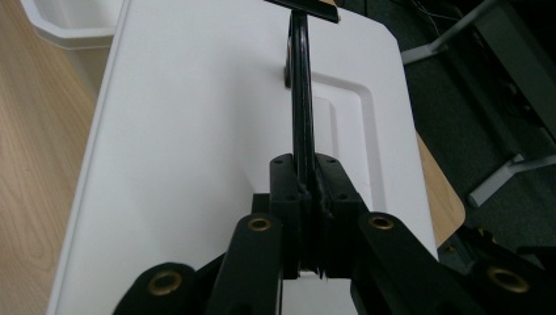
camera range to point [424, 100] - 1.42 m
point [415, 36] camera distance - 1.55 m
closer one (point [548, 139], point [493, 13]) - point [493, 13]
